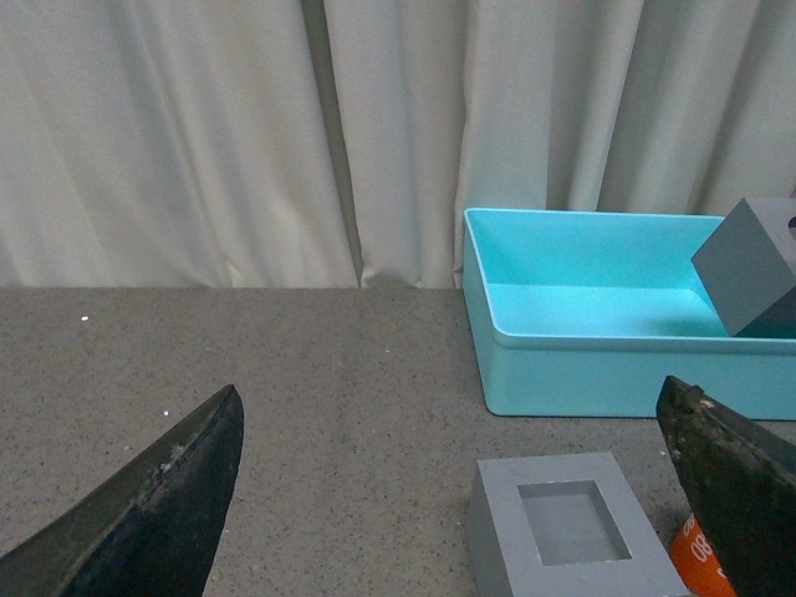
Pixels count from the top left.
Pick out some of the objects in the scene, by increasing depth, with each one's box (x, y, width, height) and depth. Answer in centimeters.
gray square block: [468, 453, 221, 144], 29.2 cm
gray square block: [692, 198, 104, 139], 41.7 cm
turquoise plastic bin: [463, 209, 333, 211], 58.9 cm

